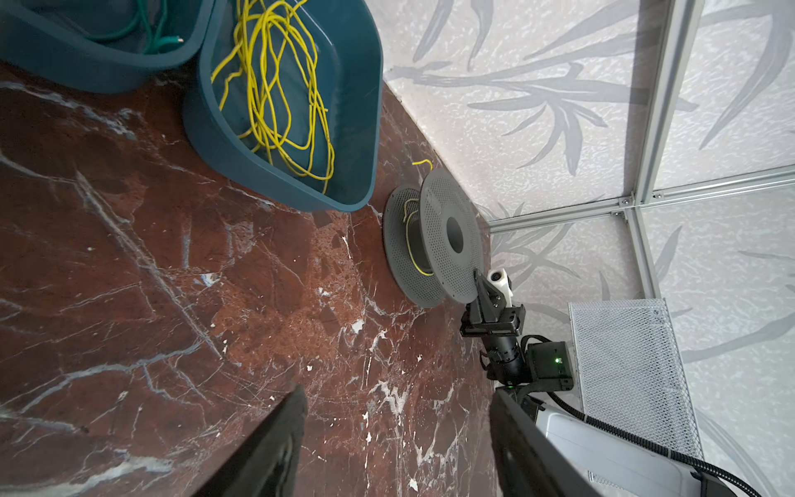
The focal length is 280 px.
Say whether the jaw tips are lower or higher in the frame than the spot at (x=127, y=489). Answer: higher
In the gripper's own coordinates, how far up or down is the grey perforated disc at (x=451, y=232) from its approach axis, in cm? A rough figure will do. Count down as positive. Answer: 9
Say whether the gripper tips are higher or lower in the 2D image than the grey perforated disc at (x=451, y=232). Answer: lower
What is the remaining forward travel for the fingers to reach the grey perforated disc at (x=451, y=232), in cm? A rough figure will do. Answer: 35
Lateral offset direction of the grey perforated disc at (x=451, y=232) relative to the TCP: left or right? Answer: right
